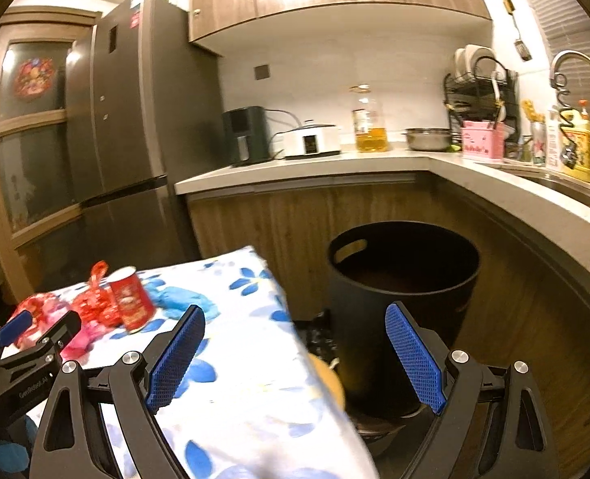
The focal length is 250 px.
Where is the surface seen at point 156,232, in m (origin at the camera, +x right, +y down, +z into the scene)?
(-0.577, -0.029, 0.914)

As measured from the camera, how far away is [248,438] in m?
0.166

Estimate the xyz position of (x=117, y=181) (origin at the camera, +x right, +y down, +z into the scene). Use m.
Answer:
(-0.775, -0.256, 0.853)

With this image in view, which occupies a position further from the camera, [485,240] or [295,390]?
[485,240]

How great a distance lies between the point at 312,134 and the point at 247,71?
690 mm

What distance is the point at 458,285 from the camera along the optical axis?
21.6cm

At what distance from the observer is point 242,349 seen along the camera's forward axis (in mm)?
285

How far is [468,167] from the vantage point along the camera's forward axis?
0.430 meters

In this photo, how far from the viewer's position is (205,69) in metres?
1.066

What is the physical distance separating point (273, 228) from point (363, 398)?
2.328 ft

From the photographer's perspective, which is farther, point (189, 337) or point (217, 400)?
point (217, 400)

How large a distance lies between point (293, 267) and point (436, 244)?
0.676 meters

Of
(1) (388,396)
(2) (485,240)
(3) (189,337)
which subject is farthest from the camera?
(2) (485,240)

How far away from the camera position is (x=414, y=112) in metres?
1.119

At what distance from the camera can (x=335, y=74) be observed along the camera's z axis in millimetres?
1130

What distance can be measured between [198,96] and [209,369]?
126.3 centimetres

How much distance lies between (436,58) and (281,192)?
1.216m

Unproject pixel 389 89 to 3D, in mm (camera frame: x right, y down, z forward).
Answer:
(519, -822, 1102)

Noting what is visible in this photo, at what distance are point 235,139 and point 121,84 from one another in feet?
2.065

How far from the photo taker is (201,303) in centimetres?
35.6

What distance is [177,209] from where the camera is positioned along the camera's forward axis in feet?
3.123

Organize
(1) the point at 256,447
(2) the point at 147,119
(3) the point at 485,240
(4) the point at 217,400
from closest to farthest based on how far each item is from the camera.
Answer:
(1) the point at 256,447 < (4) the point at 217,400 < (3) the point at 485,240 < (2) the point at 147,119
